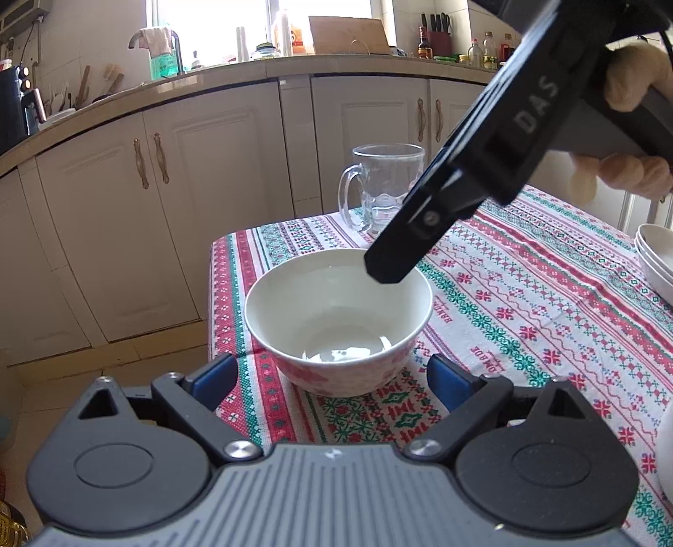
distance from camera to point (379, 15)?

approximately 1.092 metres

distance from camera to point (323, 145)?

approximately 0.832 metres

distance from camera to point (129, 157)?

approximately 0.656 metres

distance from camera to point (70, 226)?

approximately 0.667 metres

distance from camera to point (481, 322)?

approximately 0.222 metres

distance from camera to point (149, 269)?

approximately 0.831 metres

